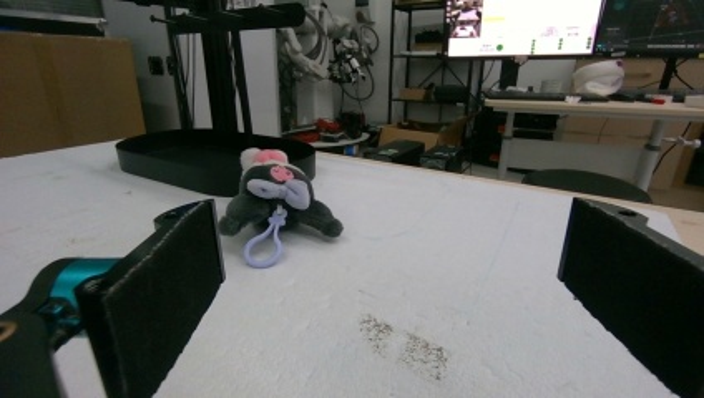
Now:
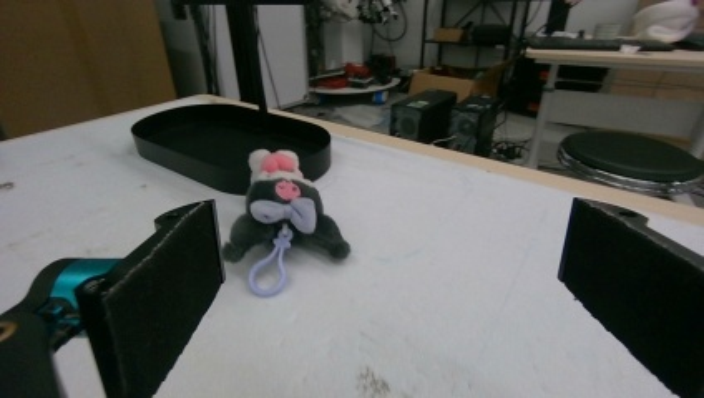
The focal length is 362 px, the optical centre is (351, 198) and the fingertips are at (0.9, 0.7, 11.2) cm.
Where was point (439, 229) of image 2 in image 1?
[423, 216]
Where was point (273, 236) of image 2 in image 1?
[268, 214]
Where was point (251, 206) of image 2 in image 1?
[248, 184]
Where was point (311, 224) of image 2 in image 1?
[305, 201]
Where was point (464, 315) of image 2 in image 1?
[455, 275]
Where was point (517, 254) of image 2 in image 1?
[498, 232]
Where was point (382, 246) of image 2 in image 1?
[371, 229]
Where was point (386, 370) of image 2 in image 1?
[387, 316]
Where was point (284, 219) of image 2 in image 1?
[279, 199]
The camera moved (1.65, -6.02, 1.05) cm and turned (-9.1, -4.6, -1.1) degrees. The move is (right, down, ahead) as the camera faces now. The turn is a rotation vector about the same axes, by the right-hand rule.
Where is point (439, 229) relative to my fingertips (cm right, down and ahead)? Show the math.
Match in image 1: (423, 216)
Lens distortion: small
Without the rotation = (423, 216) rotated by (9.1, 4.6, 1.1) degrees = (454, 160)
Shift in y = 160 - 229 = -69 px
Pixels from centre = 160 - 198 = -38 px
Depth = (focal length × move down - pixels from centre × move ahead) / shift = (362 × (-6.02) - (-38) × 1.05) / (-69) = (-2179.24 - (-39.9)) / (-69) = -2139.34 / (-69) = 31.0 cm
Right of the camera = (x - centre x) × depth / focal length = (439 - 351) × 31.0 / 362 = 7.5 cm
Down from the camera = (y - centre y) × depth / focal length = (229 - 198) × 31.0 / 362 = 2.7 cm
From the fingertips = (right, down, depth) - fingertips = (7.5, 2.7, 31.0) - (0.9, 0.7, 11.2) = (6.6, 2.0, 19.8) cm
Is that point where the fingertips would close? no
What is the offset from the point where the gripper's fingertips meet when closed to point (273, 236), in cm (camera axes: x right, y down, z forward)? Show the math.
Match in image 1: (268, 214)
Lens distortion: small
Without the rotation = (268, 214) rotated by (9.1, 4.6, 1.1) degrees = (298, 155)
Shift in y = 155 - 236 = -81 px
Pixels from centre = 155 - 198 = -43 px
Depth = (focal length × move down - pixels from centre × move ahead) / shift = (362 × (-6.02) - (-43) × 1.05) / (-81) = (-2179.24 - (-45.15)) / (-81) = -2134.09 / (-81) = 26.3 cm
Right of the camera = (x - centre x) × depth / focal length = (273 - 351) × 26.3 / 362 = -5.7 cm
Down from the camera = (y - centre y) × depth / focal length = (236 - 198) × 26.3 / 362 = 2.8 cm
From the fingertips = (right, down, depth) - fingertips = (-5.7, 2.8, 26.3) - (0.9, 0.7, 11.2) = (-6.6, 2.1, 15.1) cm
Is that point where the fingertips would close? no
